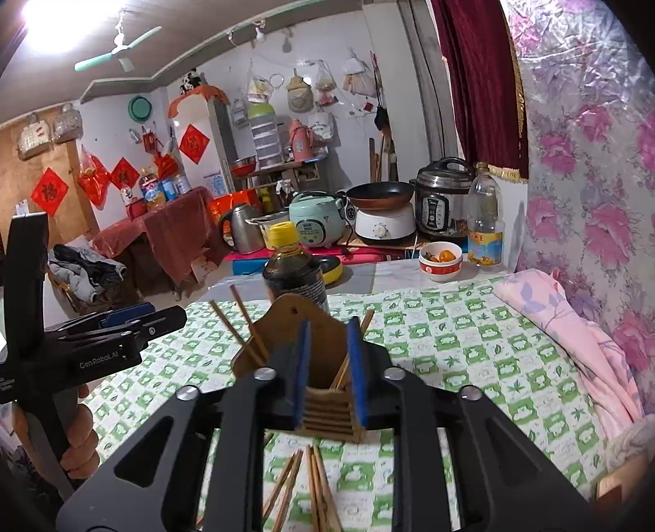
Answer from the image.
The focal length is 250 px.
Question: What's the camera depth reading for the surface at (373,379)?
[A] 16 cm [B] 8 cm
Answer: [B]

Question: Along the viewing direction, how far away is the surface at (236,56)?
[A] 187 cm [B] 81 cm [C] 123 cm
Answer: [A]

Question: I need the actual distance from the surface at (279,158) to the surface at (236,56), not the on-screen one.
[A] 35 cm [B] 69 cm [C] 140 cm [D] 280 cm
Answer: [C]

